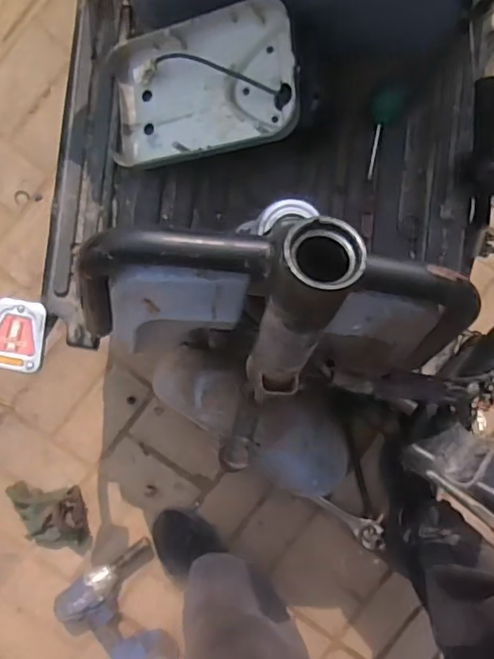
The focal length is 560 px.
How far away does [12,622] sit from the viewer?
3.554ft

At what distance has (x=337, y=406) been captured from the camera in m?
1.100

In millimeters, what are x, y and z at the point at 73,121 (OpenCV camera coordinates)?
(-232, -278, 751)

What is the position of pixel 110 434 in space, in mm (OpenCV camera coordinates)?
(-259, 199, 1069)

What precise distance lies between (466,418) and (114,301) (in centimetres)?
46.1

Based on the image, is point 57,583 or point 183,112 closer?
point 183,112

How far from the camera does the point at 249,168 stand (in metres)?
0.759

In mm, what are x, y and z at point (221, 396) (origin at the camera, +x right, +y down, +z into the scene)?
(-39, 104, 866)

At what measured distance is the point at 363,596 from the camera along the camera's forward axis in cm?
111.6

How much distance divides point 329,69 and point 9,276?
0.672 metres

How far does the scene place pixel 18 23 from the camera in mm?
1011

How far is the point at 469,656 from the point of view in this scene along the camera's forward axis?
2.202 ft

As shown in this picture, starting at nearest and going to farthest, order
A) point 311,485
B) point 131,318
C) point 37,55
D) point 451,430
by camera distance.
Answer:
point 131,318 < point 451,430 < point 311,485 < point 37,55

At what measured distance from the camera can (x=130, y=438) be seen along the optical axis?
107.4cm

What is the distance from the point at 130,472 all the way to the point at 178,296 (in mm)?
645

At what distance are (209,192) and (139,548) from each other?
2.229 feet

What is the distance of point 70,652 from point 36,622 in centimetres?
9.0

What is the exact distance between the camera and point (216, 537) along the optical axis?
106.7 centimetres

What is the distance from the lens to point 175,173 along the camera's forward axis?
2.434 ft

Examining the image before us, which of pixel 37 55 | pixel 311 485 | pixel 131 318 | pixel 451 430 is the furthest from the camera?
pixel 37 55

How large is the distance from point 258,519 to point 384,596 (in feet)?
0.997

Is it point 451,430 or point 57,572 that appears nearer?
point 451,430

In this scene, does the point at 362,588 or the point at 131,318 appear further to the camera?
the point at 362,588
